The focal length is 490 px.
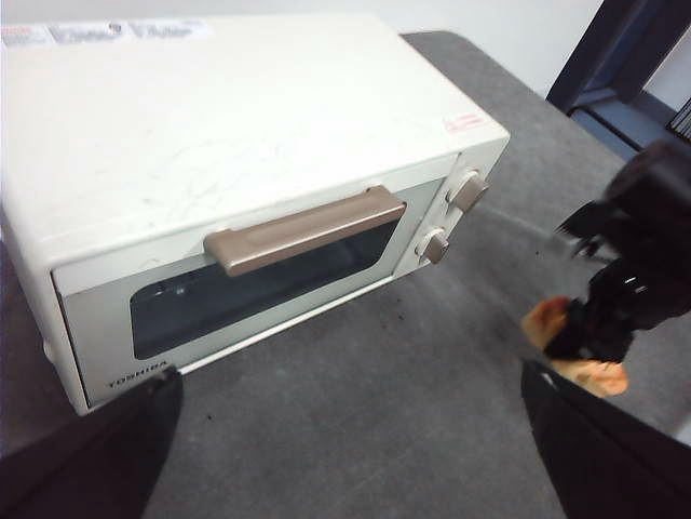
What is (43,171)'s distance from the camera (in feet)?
0.827

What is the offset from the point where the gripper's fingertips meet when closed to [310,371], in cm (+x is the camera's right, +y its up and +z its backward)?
(-4.0, -7.2, -32.2)

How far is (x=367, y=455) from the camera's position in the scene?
16.14 inches

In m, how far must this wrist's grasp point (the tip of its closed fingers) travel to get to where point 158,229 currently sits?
0.167

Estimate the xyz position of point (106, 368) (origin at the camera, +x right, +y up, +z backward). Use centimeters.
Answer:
(-15.8, -6.9, -31.4)

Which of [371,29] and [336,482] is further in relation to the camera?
[371,29]

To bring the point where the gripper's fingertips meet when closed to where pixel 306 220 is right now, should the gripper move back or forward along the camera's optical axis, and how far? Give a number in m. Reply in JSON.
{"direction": "forward", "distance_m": 0.174}

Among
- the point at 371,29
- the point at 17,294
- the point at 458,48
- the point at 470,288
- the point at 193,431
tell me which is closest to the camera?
the point at 193,431

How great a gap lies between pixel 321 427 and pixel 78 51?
0.331m

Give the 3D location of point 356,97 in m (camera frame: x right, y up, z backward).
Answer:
(0.002, 0.126, -0.381)

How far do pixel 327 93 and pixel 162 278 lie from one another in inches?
7.45

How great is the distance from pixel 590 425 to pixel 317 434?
0.347m

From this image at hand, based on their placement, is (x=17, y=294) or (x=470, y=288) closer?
(x=17, y=294)

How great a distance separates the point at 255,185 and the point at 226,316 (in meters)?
0.128

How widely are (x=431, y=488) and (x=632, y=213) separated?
0.266 meters

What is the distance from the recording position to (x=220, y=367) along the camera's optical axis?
0.424m

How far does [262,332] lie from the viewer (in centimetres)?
42.7

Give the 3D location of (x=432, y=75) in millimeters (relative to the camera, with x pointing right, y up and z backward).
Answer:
(70, 165, -439)

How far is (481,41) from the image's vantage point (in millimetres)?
1181

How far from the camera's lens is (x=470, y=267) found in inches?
23.46

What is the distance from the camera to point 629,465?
8.0cm

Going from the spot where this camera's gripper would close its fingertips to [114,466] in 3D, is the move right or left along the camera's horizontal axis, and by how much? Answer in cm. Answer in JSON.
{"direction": "left", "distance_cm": 4.7}

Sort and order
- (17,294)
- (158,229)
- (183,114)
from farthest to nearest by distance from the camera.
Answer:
(17,294) > (183,114) > (158,229)

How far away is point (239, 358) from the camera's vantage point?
0.434 metres

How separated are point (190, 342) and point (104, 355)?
2.70 inches

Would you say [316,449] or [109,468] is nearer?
[109,468]

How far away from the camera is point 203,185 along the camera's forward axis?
276mm
